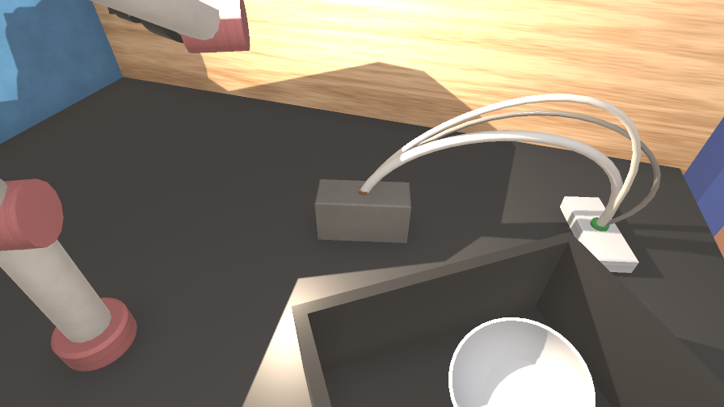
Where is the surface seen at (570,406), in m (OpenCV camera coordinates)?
(0.170, 0.166, 0.321)

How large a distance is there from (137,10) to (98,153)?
514 mm

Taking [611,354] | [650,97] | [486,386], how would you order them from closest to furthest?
[486,386], [611,354], [650,97]

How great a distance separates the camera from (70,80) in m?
0.858

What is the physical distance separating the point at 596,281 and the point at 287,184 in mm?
468

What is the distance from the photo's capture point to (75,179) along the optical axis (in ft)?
2.208

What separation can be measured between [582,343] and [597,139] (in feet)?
1.479

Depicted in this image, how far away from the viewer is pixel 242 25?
1.333 feet

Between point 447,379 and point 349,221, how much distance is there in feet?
0.758

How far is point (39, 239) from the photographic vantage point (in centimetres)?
32.1

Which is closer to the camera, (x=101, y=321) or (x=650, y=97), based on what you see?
(x=101, y=321)

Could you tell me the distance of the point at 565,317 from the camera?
439mm

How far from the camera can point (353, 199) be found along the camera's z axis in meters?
0.530

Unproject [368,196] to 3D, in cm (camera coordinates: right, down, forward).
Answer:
(0.9, -0.9, 53.5)

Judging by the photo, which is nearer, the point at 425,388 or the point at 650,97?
the point at 425,388

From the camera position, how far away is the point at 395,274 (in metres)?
0.527

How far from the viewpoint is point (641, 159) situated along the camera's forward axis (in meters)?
0.724

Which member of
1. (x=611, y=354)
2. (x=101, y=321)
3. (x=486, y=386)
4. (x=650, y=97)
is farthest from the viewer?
(x=650, y=97)

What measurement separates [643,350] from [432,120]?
552mm

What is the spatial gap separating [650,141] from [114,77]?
1160 millimetres

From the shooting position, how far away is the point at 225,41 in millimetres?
411

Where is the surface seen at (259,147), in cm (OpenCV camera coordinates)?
(-19.5, -10.7, 75.2)

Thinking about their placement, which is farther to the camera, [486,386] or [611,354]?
[611,354]
